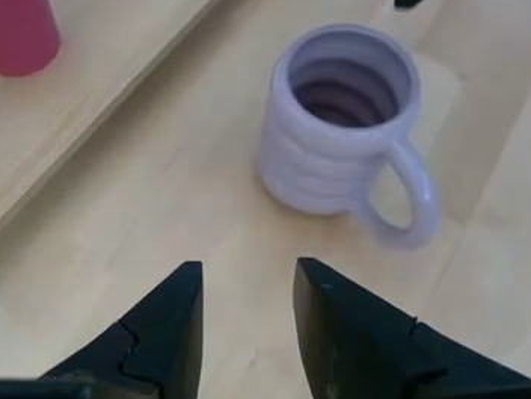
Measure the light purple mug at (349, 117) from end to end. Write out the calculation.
Physical span ~ 12.1 cm
Edges: (349, 24), (349, 212)
Apparent span = 212 - 24 = 188 px
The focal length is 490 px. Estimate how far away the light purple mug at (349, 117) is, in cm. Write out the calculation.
Depth = focal length * physical span / apparent span = 490 * 12.1 / 188 = 31.5 cm
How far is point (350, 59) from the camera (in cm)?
29.9
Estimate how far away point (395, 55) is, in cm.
27.8
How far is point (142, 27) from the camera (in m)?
0.375
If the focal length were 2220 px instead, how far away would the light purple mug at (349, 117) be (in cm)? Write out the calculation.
Depth = focal length * physical span / apparent span = 2220 * 12.1 / 188 = 142.9 cm
